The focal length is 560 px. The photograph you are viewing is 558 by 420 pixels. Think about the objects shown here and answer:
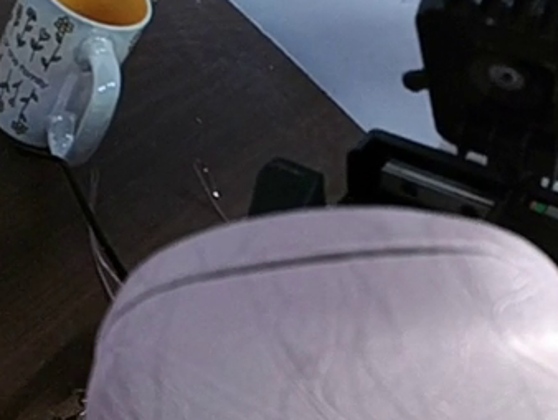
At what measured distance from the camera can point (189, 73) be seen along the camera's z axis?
560 mm

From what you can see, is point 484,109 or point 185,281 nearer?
point 185,281

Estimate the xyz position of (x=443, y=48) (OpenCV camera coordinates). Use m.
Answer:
(0.030, -0.030, 0.096)

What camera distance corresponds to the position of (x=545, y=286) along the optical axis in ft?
0.162

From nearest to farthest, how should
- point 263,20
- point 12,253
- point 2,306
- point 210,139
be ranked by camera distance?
point 2,306
point 12,253
point 210,139
point 263,20

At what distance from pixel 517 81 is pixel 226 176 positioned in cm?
41.8

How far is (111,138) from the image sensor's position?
1.436 feet

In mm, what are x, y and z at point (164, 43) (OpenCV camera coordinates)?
(-124, -172, 564)

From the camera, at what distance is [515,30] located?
8.2 cm

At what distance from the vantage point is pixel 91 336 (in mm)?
327

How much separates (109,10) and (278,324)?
14.93 inches

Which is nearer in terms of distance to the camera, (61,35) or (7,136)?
(61,35)

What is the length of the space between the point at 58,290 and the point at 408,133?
0.550m

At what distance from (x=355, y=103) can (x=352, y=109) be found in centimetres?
1.1

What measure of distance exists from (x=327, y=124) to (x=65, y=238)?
39.7cm

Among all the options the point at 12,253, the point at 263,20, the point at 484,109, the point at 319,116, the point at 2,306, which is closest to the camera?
the point at 484,109

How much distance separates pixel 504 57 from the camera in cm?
8.9

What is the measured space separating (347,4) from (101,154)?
0.442 m

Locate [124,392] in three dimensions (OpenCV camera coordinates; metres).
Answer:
(-0.016, 0.018, 0.053)

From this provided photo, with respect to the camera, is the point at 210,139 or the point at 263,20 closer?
the point at 210,139

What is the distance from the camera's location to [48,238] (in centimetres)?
34.8

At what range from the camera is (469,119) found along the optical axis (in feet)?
0.365

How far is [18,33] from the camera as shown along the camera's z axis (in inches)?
12.59
